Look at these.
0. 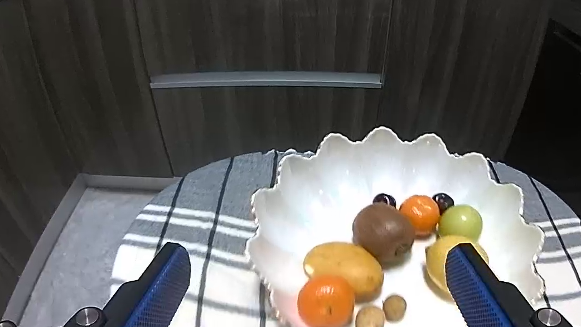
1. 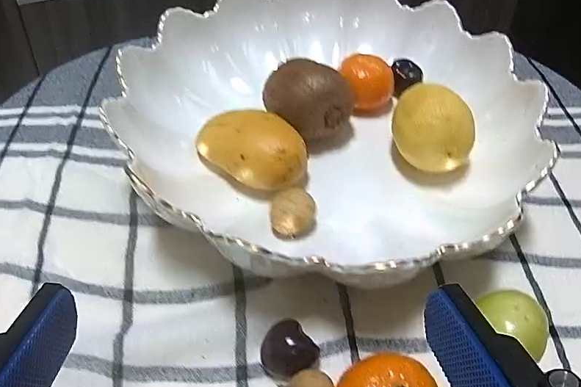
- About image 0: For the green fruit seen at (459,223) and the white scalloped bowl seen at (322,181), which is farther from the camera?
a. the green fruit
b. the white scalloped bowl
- b. the white scalloped bowl
